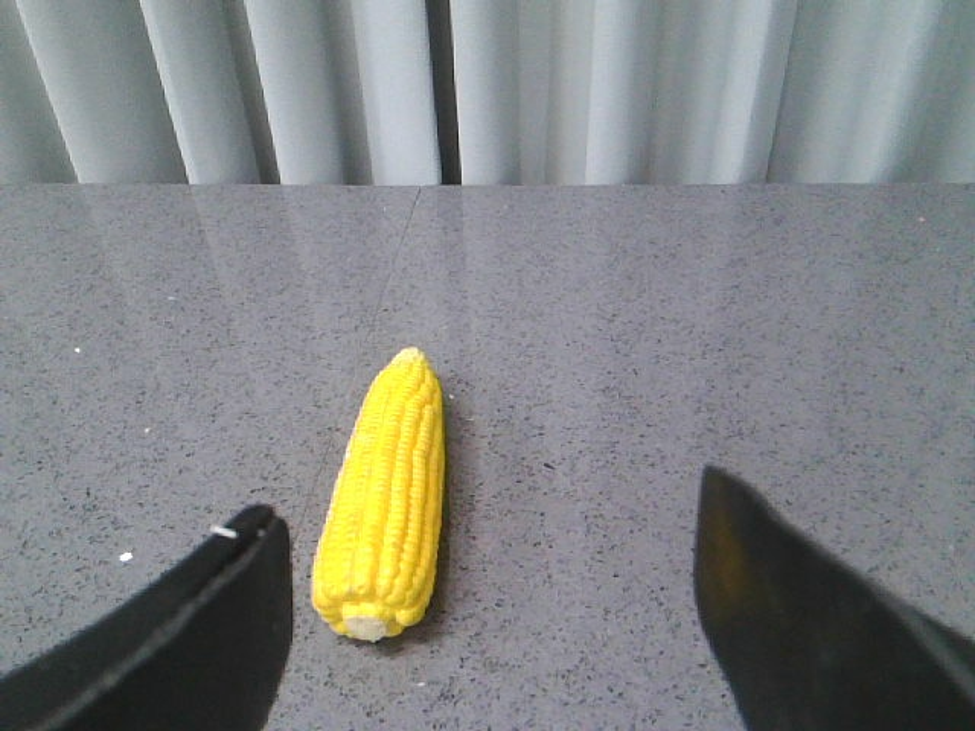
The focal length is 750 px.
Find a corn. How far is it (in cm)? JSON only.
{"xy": [374, 570], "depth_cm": 30.0}
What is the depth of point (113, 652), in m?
0.075
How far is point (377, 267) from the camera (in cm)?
57.6
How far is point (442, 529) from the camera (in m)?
0.369
